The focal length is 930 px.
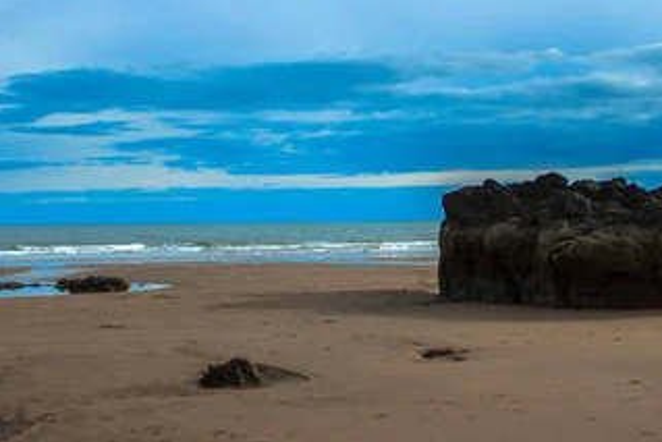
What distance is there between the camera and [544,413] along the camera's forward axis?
798cm

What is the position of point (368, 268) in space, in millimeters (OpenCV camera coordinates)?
(1396, 1799, 34940)

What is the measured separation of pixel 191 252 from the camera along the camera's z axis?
174 ft

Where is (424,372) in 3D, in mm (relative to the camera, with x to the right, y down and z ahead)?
(1036, 1685, 10342)

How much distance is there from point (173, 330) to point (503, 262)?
758cm

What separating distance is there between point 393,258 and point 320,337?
3159 centimetres

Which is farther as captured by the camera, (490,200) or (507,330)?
(490,200)

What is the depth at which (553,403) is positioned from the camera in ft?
27.7

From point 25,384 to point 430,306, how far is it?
1018cm

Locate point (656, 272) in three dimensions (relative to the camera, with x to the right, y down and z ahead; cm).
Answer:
(587, 94, 1683)

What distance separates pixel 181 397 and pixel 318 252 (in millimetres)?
44165

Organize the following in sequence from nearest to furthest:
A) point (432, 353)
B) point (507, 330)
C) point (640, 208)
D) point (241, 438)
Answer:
point (241, 438), point (432, 353), point (507, 330), point (640, 208)

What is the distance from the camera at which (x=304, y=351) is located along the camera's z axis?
39.0 feet

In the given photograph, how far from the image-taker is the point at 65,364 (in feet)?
35.5

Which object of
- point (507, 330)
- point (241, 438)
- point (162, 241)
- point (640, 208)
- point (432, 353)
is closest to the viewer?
point (241, 438)

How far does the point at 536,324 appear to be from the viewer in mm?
14865

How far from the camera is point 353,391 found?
9302 millimetres

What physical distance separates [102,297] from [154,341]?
8.71 m

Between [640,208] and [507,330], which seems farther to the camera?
[640,208]

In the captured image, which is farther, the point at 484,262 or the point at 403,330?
the point at 484,262

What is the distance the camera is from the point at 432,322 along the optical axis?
50.3 feet

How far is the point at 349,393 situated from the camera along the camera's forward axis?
30.2 feet

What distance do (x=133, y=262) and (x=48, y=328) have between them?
2806 cm
